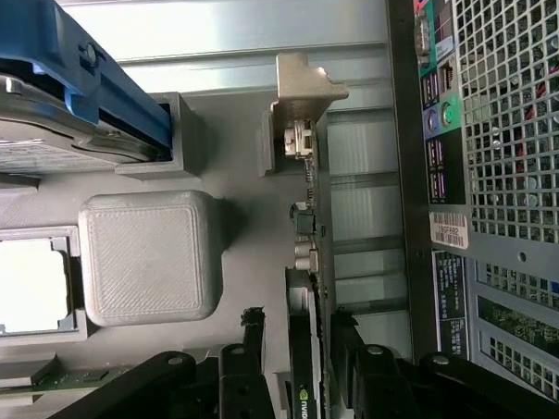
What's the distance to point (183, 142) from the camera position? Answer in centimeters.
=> 17.8 cm
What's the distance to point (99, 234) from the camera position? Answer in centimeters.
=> 7.5 cm
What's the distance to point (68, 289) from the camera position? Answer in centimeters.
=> 19.9 cm
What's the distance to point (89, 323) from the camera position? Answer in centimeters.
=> 20.4 cm
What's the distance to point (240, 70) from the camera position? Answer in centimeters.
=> 22.0 cm
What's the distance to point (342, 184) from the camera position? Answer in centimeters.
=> 22.5 cm
